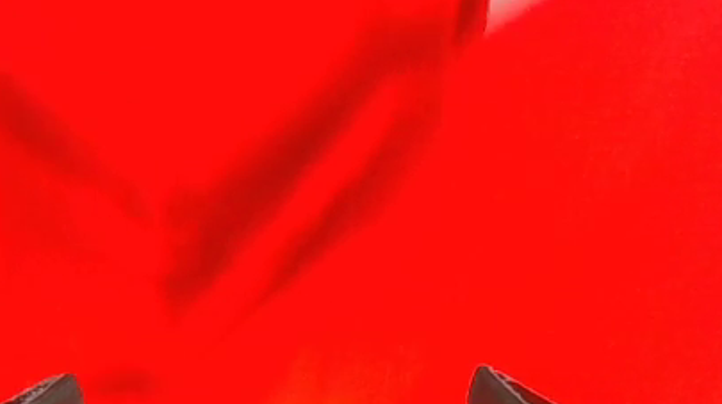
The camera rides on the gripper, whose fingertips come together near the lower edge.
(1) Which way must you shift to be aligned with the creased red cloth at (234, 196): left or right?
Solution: left
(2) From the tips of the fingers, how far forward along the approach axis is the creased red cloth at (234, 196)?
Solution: 86 mm
